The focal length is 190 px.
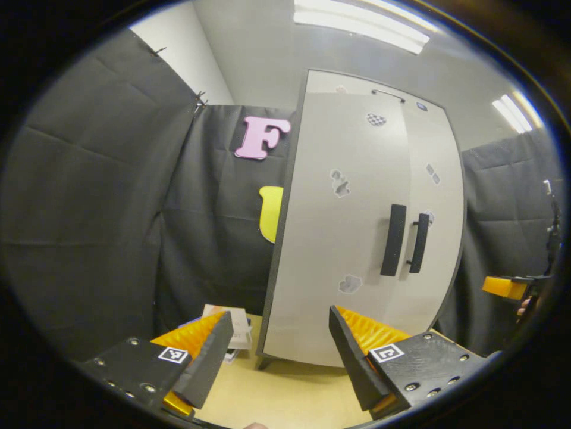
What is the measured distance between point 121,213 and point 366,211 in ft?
2.78

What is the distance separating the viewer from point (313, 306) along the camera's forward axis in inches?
14.45

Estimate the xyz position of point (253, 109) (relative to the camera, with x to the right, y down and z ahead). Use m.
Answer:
(-0.194, -0.763, 1.037)

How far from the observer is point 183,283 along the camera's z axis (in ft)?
2.66

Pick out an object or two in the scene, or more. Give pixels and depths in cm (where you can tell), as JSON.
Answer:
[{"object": "bench", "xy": [287, 397]}, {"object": "shoe cabinet", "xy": [364, 227], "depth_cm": 36.7}]

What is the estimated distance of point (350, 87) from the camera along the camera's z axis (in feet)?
1.26

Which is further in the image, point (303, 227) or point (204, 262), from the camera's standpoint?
point (204, 262)

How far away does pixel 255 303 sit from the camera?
2.925 feet

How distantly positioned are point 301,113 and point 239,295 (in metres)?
0.93

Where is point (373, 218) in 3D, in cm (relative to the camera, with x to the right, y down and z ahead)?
(18.4, 1.0, 36.6)

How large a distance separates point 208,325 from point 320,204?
0.33 m

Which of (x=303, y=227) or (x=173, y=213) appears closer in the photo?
(x=303, y=227)

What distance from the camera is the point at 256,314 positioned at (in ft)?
2.91

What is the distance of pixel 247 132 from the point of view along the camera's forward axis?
3.286 ft

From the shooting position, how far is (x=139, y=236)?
2.183 ft

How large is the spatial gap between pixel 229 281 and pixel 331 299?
0.66 m

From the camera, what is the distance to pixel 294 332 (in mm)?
364

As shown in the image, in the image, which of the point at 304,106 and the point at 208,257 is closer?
the point at 304,106
